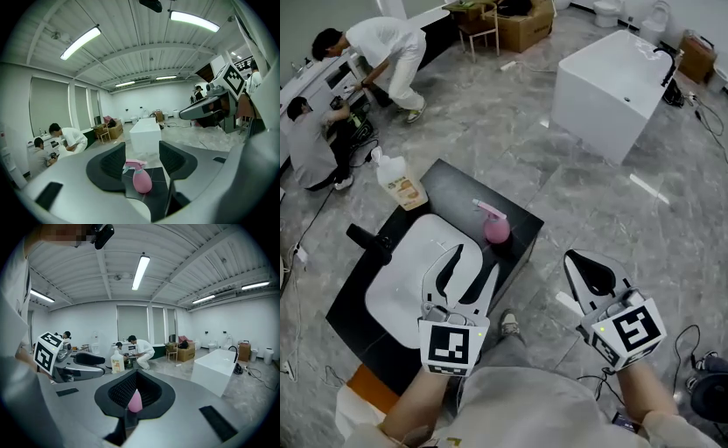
In terms of distance to the camera, between the point at (167, 94) and the point at (120, 135) the larger belongs to the point at (167, 94).
For the point at (107, 124) versus the point at (187, 80), the deeper object is the point at (187, 80).
The estimated depth of the point at (191, 131) from the camera is 201 cm.
From the lens, the point at (125, 66) is about 236 cm away.
The point at (195, 138) lies at roughly 154 cm from the camera.
In the real scene, the point at (107, 124) and the point at (195, 138) are separated by 325 cm, point to point.
From the point at (125, 66) to the point at (167, 94) it is 329 cm.
